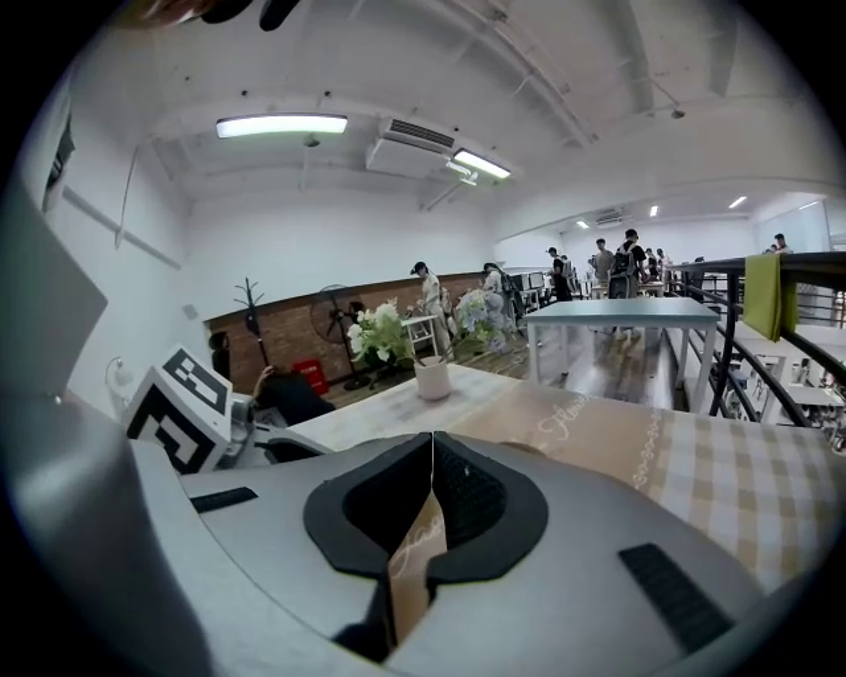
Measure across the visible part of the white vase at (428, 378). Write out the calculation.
Actual span ~ 7.8 cm
Edges: (416, 380), (448, 376)
Apparent span = sqrt((448 - 416)**2 + (380 - 376)**2) = 32 px
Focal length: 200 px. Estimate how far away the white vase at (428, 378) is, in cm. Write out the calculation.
Distance from the camera = focal length * actual span / apparent span = 200 * 7.8 / 32 = 48.8 cm
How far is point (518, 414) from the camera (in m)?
0.359
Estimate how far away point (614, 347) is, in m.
2.098
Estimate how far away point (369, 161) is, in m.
1.858
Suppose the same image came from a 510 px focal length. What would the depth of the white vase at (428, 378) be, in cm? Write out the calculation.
Distance from the camera = focal length * actual span / apparent span = 510 * 7.8 / 32 = 124.3 cm
